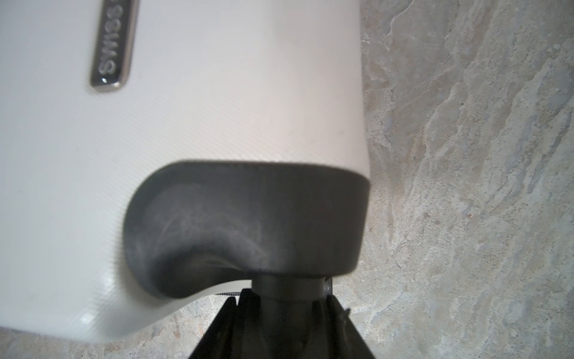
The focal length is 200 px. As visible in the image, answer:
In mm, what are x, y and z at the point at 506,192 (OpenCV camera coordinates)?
(260, -1, 227)

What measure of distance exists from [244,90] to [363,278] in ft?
0.839

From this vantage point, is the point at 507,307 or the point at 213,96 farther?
the point at 507,307

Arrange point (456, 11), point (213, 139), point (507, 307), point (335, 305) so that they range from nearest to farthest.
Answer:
point (213, 139)
point (335, 305)
point (507, 307)
point (456, 11)

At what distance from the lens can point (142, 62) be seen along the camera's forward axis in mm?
72

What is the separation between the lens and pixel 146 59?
7.2 cm

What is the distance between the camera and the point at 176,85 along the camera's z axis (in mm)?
67

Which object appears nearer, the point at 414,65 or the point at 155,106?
the point at 155,106

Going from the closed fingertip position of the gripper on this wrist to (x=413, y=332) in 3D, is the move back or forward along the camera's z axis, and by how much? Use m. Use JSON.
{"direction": "forward", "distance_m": 0.138}

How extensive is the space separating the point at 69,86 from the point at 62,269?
61mm

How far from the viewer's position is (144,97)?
6.9 centimetres

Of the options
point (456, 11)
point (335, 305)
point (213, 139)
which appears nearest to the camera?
point (213, 139)

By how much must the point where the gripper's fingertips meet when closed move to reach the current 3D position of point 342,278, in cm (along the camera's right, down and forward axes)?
(8.4, 5.1, 16.0)

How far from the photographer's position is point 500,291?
0.720 feet

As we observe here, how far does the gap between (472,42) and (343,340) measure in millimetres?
358

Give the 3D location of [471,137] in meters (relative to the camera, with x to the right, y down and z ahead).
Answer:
(0.232, -0.062, 0.239)

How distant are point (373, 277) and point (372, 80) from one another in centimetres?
23.8

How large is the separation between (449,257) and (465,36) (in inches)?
10.01

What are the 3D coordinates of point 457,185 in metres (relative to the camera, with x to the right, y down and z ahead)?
(0.214, -0.009, 0.237)

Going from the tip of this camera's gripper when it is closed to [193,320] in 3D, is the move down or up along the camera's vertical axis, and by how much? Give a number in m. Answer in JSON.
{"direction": "down", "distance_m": 0.121}

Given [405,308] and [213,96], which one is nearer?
[213,96]

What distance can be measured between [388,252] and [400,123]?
0.501 ft

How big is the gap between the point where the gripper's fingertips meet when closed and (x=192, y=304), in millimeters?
253

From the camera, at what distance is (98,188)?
64 millimetres

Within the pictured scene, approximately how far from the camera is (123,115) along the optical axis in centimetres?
6.9

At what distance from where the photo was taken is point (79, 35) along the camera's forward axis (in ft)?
0.257

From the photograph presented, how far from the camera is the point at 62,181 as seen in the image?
6.7 cm
